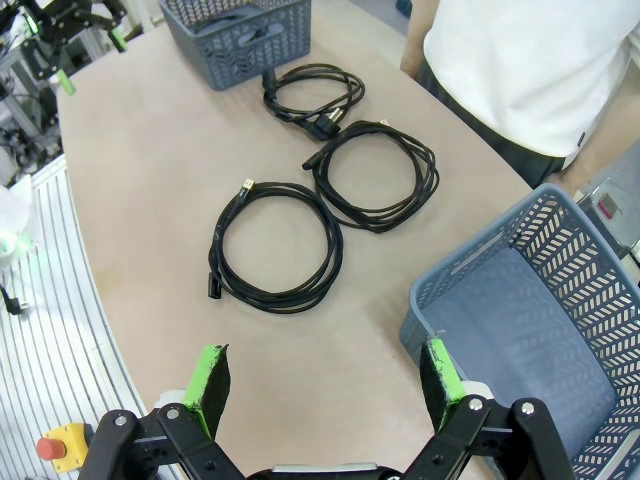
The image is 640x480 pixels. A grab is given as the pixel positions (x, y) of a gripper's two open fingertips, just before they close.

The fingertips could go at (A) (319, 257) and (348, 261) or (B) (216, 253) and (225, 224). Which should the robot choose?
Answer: A

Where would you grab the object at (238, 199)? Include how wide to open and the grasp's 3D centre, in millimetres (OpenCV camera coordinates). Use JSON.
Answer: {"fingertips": [[315, 232], [344, 223]], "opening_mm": 39, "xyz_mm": [12, -24, 451]}

